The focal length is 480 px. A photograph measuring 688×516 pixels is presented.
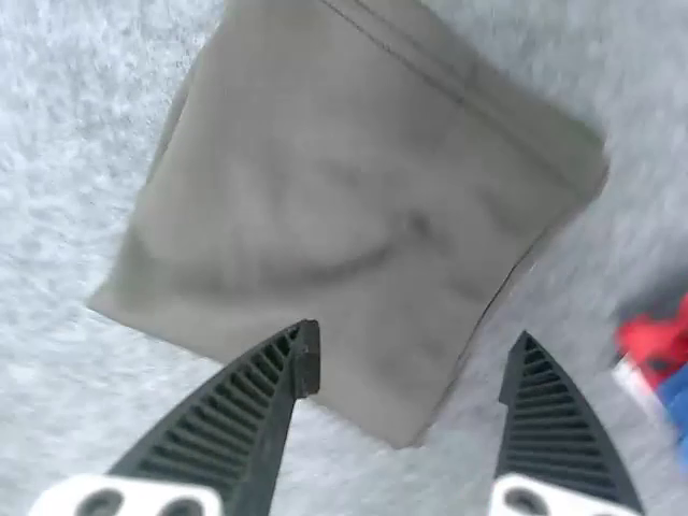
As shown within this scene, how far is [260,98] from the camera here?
0.691ft

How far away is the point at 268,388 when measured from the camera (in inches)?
4.15

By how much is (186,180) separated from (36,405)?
0.14 metres

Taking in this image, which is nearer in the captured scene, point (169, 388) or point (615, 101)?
point (615, 101)

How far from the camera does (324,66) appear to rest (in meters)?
0.21

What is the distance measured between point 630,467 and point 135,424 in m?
0.25

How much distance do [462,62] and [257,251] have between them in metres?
0.12

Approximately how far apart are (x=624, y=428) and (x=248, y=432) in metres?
0.22

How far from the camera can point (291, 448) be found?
24.3 cm

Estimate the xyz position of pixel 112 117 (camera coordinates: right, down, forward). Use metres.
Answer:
(-0.107, -0.062, 0.214)

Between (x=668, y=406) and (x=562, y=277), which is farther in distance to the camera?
(x=562, y=277)

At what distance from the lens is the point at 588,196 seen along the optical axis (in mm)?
214

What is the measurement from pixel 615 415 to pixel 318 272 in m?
0.16

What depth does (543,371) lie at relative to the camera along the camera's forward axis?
11.1cm

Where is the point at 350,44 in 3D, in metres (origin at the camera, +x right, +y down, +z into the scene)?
(-0.002, -0.090, 0.205)

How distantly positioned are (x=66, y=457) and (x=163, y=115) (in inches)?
7.10

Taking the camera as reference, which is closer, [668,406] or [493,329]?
[668,406]

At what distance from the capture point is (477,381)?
0.766 feet

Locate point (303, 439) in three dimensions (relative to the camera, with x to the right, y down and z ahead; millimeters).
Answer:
(-25, 90, 242)

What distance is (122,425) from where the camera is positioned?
0.798 feet

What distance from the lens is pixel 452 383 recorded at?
23.4 cm
